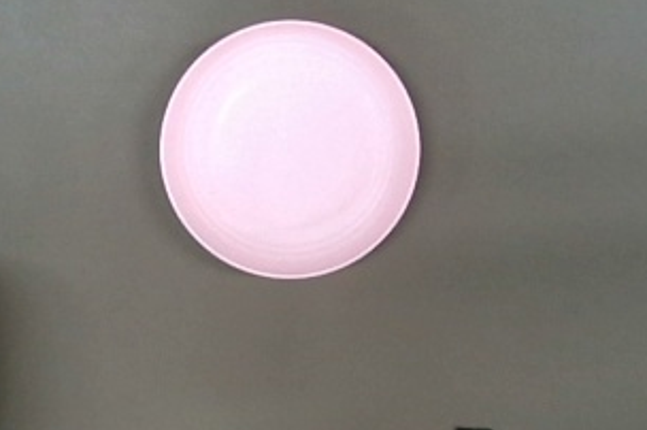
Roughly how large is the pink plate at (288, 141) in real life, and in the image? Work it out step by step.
Real size: about 19.9 cm
Edge pixels: (160, 150), (418, 150)
Size in the image = 418 - 160 = 258 px
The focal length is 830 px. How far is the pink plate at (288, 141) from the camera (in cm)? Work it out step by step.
Distance = focal length * real size / size in the image = 830 * 19.9 / 258 = 64.0 cm
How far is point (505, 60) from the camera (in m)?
0.65
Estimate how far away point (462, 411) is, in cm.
68.1
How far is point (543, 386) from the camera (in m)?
0.68
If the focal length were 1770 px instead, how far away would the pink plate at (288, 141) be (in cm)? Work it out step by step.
Distance = focal length * real size / size in the image = 1770 * 19.9 / 258 = 136.5 cm
